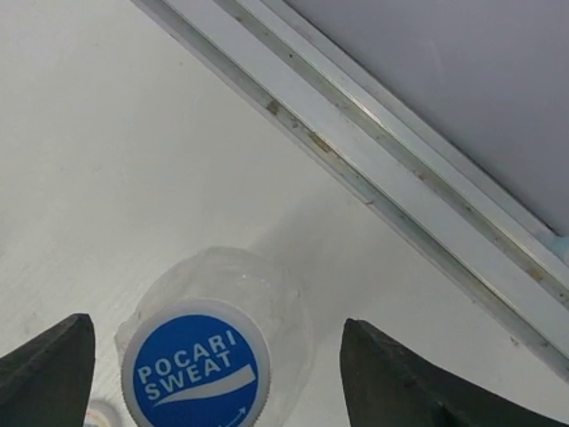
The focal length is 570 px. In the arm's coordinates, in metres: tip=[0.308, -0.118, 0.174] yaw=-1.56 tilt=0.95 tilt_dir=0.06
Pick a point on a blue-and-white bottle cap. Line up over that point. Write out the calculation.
Blue-and-white bottle cap: pixel (195, 366)
Where the gripper would land: (215, 326)
Gap right in the picture ≈ 0.000 m
Gap up in the picture ≈ -0.006 m
Picture right, in the arm's axes = (cos(yaw), sin(yaw)) = (cos(-1.56), sin(-1.56)) = (0.011, -1.000)
Picture up, in the arm's axes = (-sin(yaw), cos(yaw)) = (1.000, 0.011)
Move = gap right × picture right + gap up × picture up = 0.000 × (0.011, -1.000) + (-0.006) × (1.000, 0.011) = (-0.006, 0.000) m
Target = tip + move = (0.308, -0.118) + (-0.006, 0.000) = (0.302, -0.118) m
Length of the move = √((-0.006)² + 0.000²) = 0.006 m
Lined up before the move (within 0.02 m)? 0.006 < 0.02, so yes
